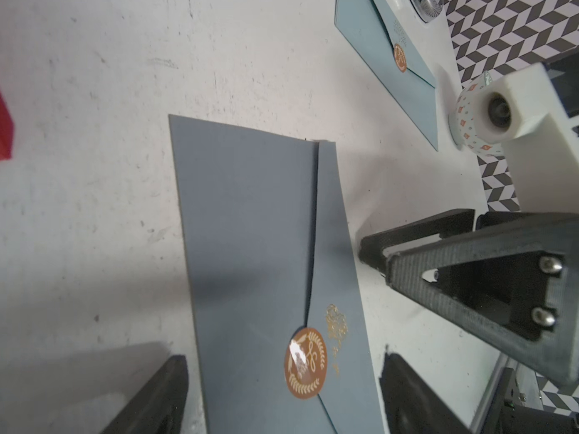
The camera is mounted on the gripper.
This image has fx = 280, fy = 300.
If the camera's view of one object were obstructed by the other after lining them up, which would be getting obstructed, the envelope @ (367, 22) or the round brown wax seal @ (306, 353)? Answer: the envelope
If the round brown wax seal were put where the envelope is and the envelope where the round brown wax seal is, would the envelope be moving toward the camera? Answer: yes
